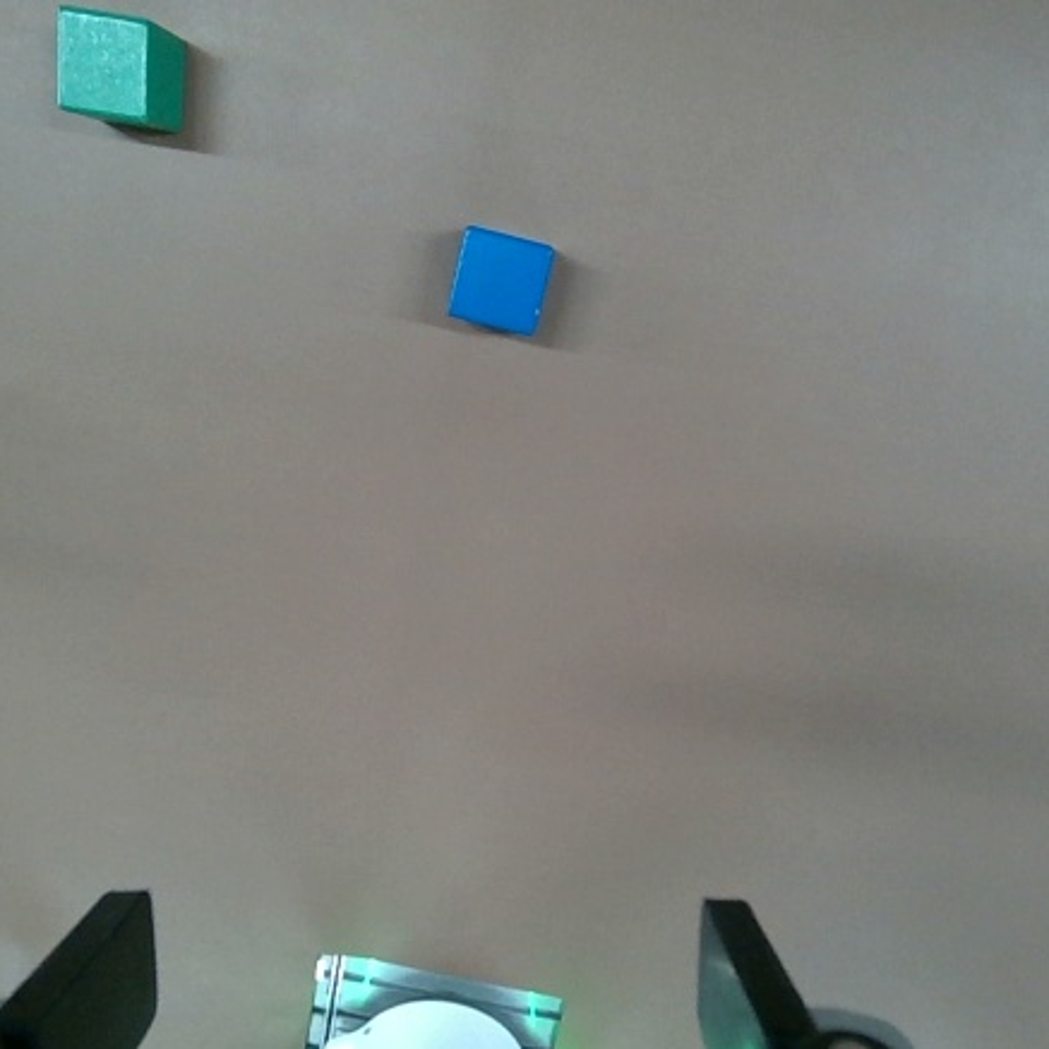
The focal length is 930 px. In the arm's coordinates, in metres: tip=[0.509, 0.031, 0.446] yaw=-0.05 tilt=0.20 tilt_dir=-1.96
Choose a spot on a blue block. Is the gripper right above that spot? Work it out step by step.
Blue block: pixel (502, 279)
Spot straight below the gripper: (521, 458)
Gap right in the image ≈ -0.007 m
Gap up in the image ≈ 0.109 m
Image right, in the arm's axes = (cos(yaw), sin(yaw)) = (cos(-0.05), sin(-0.05)) = (0.999, -0.050)
Image up, in the arm's axes = (-sin(yaw), cos(yaw)) = (0.050, 0.999)
Move = gap right × image right + gap up × image up = -0.007 × (0.999, -0.050) + 0.109 × (0.050, 0.999) = (-0.002, 0.109) m
Goal = tip + move = (0.509, 0.031) + (-0.002, 0.109) = (0.507, 0.140) m
Distance to move = √((-0.002)² + 0.109²) = 0.109 m
Lined up (within 0.02 m)? 0.109 ≥ 0.02, so no
